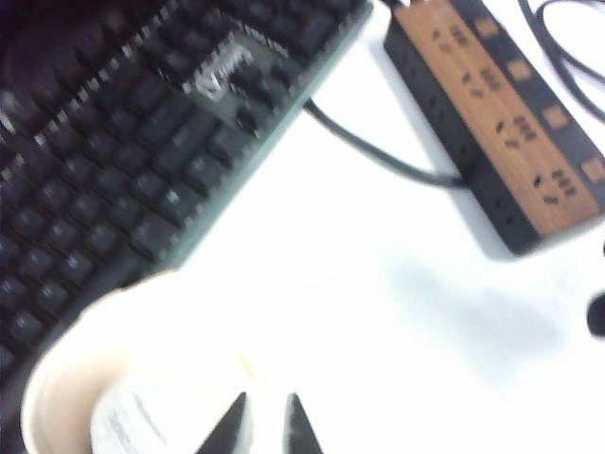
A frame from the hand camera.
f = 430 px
Compared with the fingertips, the black keyboard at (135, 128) sits off to the side by 9.7cm to the left.
I need to move sideways to line up with the dark power strip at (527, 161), and the move is 13.8cm to the right.
In the tool frame, the black keyboard's up/down displacement from the approach line is 0.7cm up.
The dark power strip lies ahead of the gripper tips, along the gripper axis, by 18.4cm.
